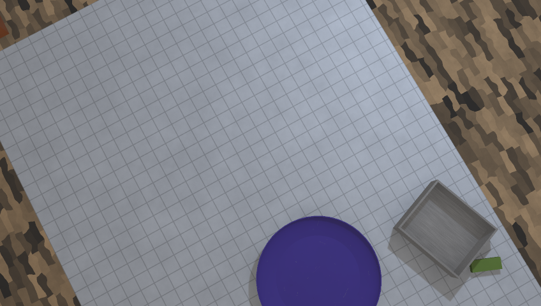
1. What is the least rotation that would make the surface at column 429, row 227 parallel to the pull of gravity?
90 deg
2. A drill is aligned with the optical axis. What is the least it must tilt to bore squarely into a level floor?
8 deg
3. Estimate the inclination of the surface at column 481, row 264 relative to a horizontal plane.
0 deg
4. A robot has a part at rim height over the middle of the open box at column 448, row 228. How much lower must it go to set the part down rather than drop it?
45 mm
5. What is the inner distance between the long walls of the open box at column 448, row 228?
118 mm
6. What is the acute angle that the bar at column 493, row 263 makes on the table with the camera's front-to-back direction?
84 deg
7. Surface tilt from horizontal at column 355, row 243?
22 deg
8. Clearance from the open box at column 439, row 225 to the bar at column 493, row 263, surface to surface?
7 mm
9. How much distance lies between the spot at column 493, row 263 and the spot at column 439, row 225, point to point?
128 mm
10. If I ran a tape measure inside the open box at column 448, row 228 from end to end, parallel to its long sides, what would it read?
143 mm
